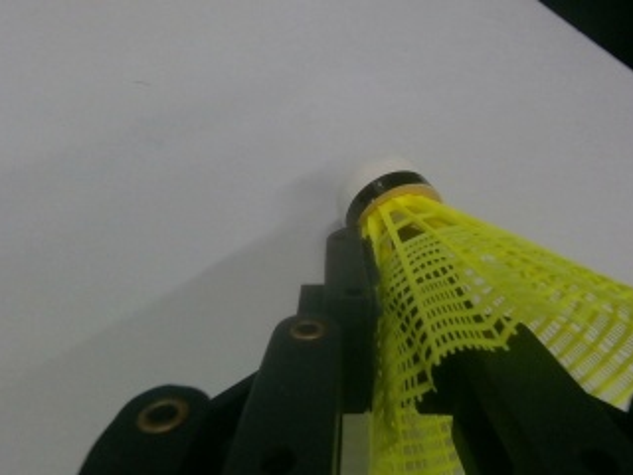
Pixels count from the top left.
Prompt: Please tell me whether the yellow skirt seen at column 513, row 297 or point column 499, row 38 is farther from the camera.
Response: I think point column 499, row 38.

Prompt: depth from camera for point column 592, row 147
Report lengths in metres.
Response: Estimated at 0.201m.

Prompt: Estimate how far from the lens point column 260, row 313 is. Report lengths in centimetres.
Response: 11.7cm or so.

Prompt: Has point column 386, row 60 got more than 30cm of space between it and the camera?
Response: no

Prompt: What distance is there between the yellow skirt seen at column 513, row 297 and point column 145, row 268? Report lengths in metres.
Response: About 0.091m, straight-line.

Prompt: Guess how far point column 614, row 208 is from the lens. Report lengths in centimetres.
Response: That's 18.0cm.

